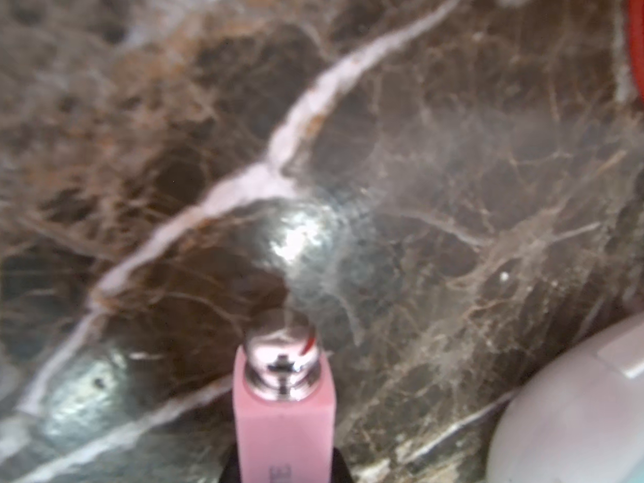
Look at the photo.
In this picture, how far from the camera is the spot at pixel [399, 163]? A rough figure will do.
3 in
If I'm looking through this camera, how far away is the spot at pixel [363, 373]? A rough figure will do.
4 in
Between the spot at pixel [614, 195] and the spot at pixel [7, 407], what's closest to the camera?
The spot at pixel [7, 407]
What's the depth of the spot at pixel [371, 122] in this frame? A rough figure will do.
3 in
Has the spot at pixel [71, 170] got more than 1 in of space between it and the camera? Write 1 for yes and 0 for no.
1
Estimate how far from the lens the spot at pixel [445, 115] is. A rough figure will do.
3 in
